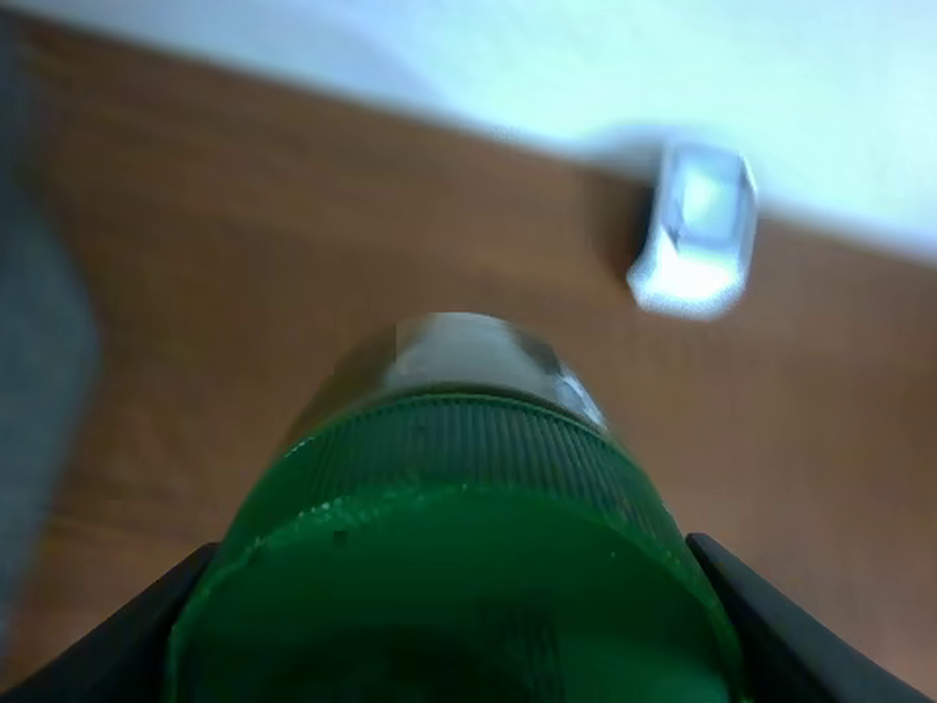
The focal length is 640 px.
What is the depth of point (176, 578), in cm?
7.6
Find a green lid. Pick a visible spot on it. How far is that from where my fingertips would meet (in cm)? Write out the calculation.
Where the fingertips would meet: pixel (454, 577), depth ~ 9.5 cm
Green lid: pixel (455, 565), depth ~ 6.9 cm
Ahead = object depth - fingertip depth = 6.9 - 9.5 = -2.6 cm
Right of the fingertips ~ 0.0 cm
Down from the fingertips ~ -1.1 cm
Straight-line distance = sqrt(ahead**2 + right**2 + down**2) = sqrt((-2.6)**2 + 0.0**2 + (-1.1)**2) = 2.8 cm
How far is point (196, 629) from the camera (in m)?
0.068
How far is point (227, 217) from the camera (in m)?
0.546
